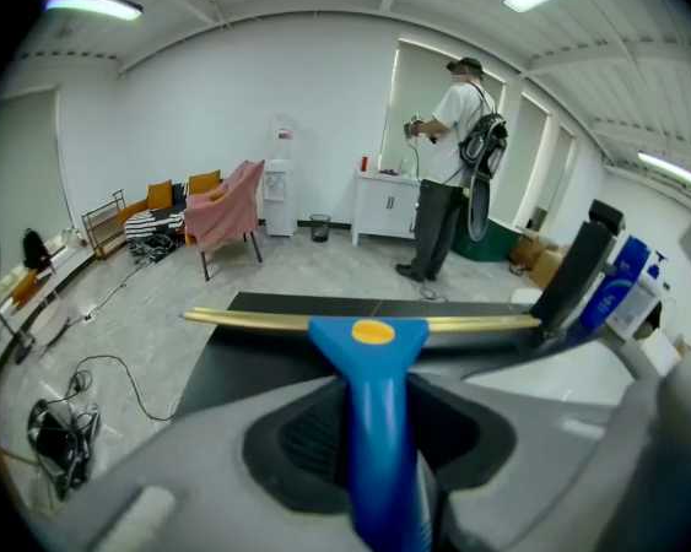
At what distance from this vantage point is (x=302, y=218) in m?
2.342

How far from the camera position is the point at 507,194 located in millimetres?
2098

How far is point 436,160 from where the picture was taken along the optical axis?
3.386 feet

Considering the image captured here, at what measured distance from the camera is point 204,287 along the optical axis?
1.283 meters

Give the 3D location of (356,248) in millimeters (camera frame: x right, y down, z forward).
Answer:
(117, -301, 1995)

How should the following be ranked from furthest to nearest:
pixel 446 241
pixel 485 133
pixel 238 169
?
1. pixel 238 169
2. pixel 446 241
3. pixel 485 133

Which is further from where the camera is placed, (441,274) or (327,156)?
(327,156)

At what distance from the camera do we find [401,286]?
4.888 feet

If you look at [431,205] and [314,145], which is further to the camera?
[314,145]

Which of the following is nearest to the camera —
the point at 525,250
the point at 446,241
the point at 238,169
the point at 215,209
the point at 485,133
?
the point at 485,133

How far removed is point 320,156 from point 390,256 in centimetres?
140.4

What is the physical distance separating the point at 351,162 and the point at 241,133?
134.7 cm

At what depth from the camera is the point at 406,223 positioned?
1900 mm

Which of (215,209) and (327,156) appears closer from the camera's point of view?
(215,209)

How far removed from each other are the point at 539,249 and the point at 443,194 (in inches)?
77.81

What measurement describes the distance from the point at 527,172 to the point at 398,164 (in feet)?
7.123

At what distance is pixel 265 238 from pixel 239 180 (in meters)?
0.875

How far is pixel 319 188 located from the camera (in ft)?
7.029

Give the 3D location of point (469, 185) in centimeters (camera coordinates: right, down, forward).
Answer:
(79.8, -61.3, 99.7)

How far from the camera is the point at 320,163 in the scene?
198.4 centimetres

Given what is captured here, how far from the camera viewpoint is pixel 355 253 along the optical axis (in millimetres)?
1907

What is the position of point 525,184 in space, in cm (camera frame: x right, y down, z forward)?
(279.5, -152.7, 196.8)

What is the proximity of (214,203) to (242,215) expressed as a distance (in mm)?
252
